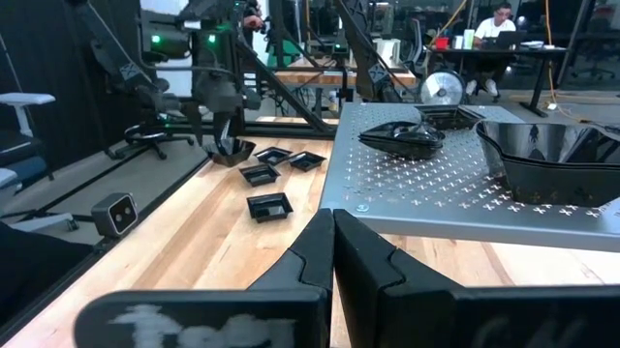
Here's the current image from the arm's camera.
From where the picture was taken, the spot at pixel x=281, y=184 is about 56.9 centimeters away.
The spot at pixel x=69, y=303 appears at a camera distance of 32.8 centimeters.
The spot at pixel x=459, y=67 is more remote from the camera than the spot at pixel x=324, y=82 by 194.1 centimeters.
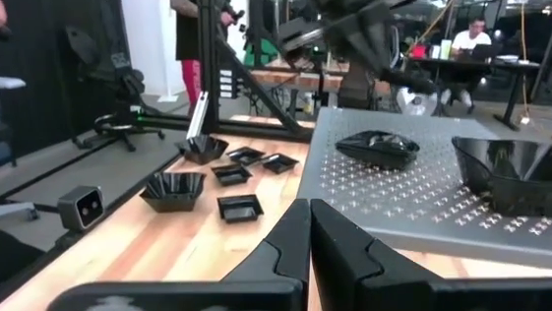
From where the picture was taken, the spot at pixel x=82, y=72 is about 265.9 centimeters away.
The spot at pixel x=50, y=217 appears at a camera distance of 178.6 centimeters.
